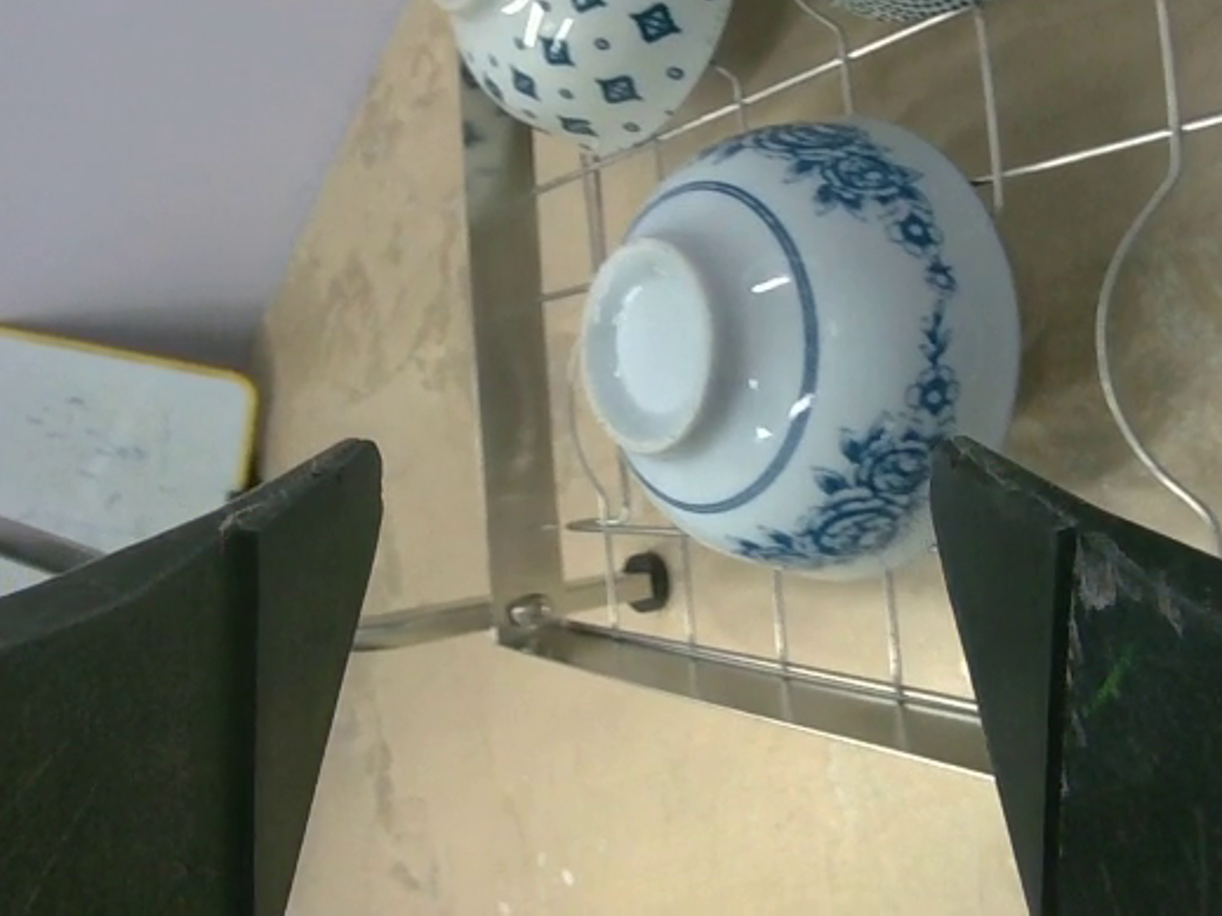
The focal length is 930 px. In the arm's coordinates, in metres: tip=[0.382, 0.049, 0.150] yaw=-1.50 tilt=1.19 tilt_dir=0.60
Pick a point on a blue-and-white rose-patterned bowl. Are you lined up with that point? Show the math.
Blue-and-white rose-patterned bowl: at (799, 316)
Going straight down, the gripper lands at: (882, 449)
Error right in the image: about -0.010 m
Error up in the image: about 0.026 m
Image right, in the arm's axes = (cos(yaw), sin(yaw)) = (cos(-1.50), sin(-1.50)) = (0.071, -0.997)
Image up, in the arm's axes = (-sin(yaw), cos(yaw)) = (0.997, 0.071)
Move = error right * image right + error up * image up = -0.010 * (0.071, -0.997) + 0.026 * (0.997, 0.071) = (0.025, 0.012) m
New position = tip + move = (0.382, 0.049) + (0.025, 0.012) = (0.407, 0.061) m
Length of the move = sqrt(0.025^2 + 0.012^2) = 0.028 m
Lined up (within 0.02 m)? 0.028 >= 0.02, so no
